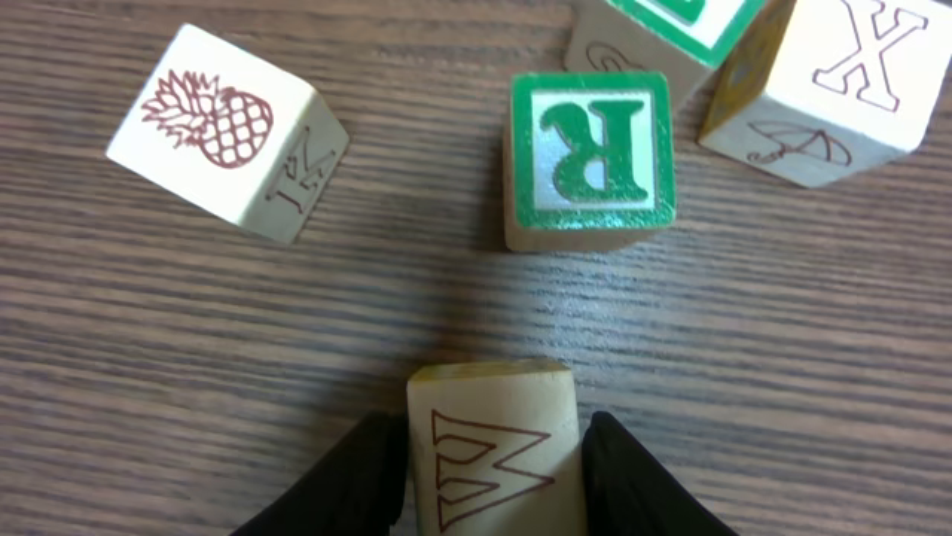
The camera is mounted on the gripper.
- An arrow drawn on the photo from the pale wooden cube at (x=232, y=136) to the lettered cube at (x=589, y=158) points which way horizontally, right or left?
- right
- With col = int(2 * x / width), which index would the pale wooden cube at (x=232, y=136) get, column 0 or column 1?
- column 0
